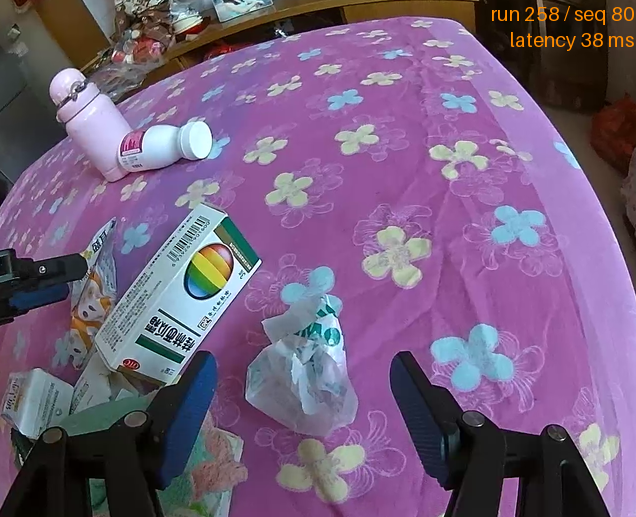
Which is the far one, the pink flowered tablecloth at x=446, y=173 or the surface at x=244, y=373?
The pink flowered tablecloth at x=446, y=173
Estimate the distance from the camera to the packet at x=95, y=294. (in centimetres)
16.8 cm
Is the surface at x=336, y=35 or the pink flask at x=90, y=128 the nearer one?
The pink flask at x=90, y=128
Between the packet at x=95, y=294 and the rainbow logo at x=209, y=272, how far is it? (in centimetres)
9.1 cm
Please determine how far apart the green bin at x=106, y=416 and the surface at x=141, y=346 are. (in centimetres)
4.3 cm
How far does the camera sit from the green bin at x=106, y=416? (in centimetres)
10.4 cm
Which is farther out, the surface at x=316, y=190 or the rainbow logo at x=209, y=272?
The surface at x=316, y=190
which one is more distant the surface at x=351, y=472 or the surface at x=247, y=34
The surface at x=247, y=34
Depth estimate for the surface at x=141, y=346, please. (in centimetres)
13.6 cm
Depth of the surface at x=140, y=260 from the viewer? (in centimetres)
23.1 cm
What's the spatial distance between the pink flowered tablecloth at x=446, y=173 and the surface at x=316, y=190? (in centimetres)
9.5 cm
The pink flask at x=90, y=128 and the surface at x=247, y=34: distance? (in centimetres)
114.2 cm
